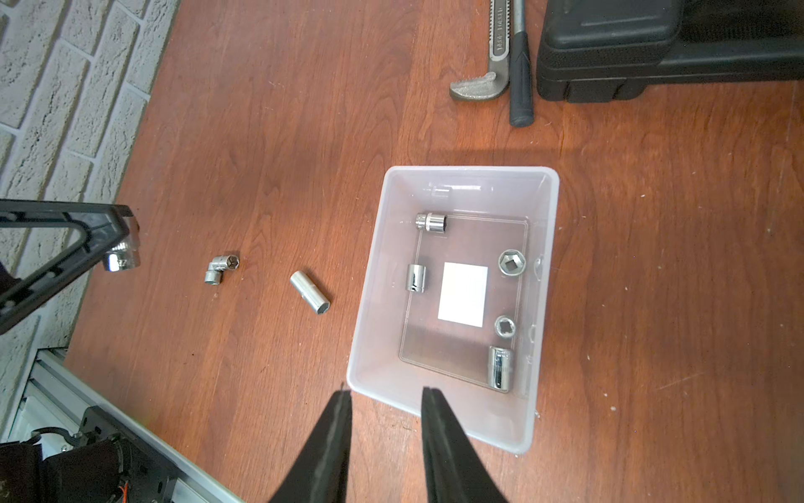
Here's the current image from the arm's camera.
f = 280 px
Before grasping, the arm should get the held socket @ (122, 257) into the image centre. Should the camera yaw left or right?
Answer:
left
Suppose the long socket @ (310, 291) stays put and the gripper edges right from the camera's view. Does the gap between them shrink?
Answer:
no
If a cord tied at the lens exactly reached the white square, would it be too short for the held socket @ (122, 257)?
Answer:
no
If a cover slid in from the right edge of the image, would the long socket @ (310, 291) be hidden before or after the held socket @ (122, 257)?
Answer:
before
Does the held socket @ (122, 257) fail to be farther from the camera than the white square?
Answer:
yes
